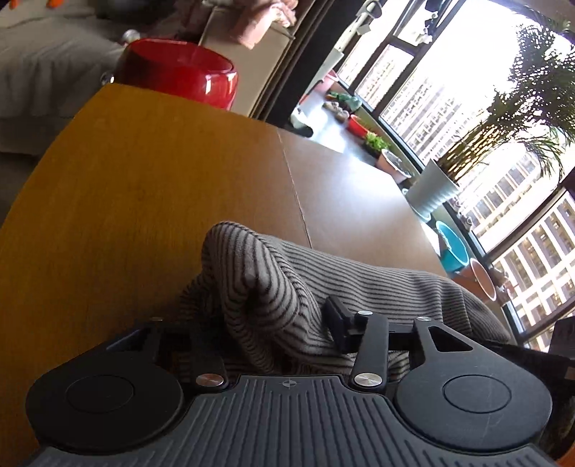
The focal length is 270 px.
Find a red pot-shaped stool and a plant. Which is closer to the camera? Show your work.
Red pot-shaped stool: pixel (188, 70), depth ≈ 34.0 cm
Plant: pixel (374, 141), depth ≈ 233.5 cm
Comparison: 34.0 < 233.5
Answer: red pot-shaped stool
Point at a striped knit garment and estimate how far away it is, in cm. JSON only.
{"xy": [266, 289], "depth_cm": 10.7}
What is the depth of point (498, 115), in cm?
132.2
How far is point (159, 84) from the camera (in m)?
0.330
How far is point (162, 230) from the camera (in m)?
0.188
